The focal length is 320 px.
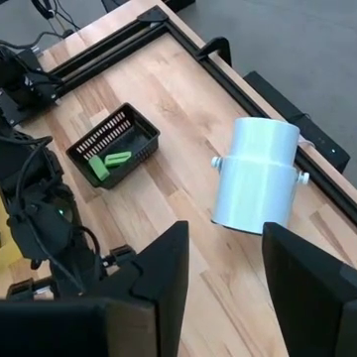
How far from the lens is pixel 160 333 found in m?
0.063

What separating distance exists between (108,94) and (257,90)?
0.602 metres

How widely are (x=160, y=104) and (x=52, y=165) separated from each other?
313mm

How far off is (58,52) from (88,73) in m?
0.137

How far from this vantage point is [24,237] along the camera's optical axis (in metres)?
0.413

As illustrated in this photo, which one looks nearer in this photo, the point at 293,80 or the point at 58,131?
the point at 58,131

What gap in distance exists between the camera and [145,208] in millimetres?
594

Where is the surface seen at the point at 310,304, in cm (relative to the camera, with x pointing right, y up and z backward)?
(2.9, -2.7, -6.7)

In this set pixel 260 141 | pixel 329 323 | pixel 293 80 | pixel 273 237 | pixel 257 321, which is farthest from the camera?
pixel 293 80

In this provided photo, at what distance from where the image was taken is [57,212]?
1.401 feet

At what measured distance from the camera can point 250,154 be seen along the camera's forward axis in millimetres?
416

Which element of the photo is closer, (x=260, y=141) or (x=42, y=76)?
(x=260, y=141)

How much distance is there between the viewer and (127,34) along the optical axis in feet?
2.613

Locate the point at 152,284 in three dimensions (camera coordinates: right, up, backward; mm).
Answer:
(-5, -21, -64)

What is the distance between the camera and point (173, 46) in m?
0.763

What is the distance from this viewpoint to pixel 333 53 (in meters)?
1.739

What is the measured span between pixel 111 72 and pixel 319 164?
51.5cm
